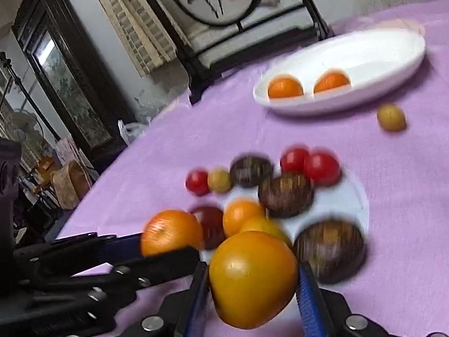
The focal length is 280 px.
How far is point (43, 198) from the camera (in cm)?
287.7
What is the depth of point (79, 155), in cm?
172.9
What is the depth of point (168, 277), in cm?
14.7
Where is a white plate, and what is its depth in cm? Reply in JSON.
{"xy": [378, 60], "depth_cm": 34.5}
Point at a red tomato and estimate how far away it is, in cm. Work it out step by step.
Location: (322, 166)
Edges: (308, 156), (338, 180)
Size in pixels = sqrt((338 - 308)^2 + (180 - 156)^2) = 38 px
Real size: about 3.0 cm
Depth = focal length * real size / size in pixels = 280 * 3.0 / 38 = 22.1 cm
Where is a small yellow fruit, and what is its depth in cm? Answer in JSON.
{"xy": [391, 116], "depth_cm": 21.8}
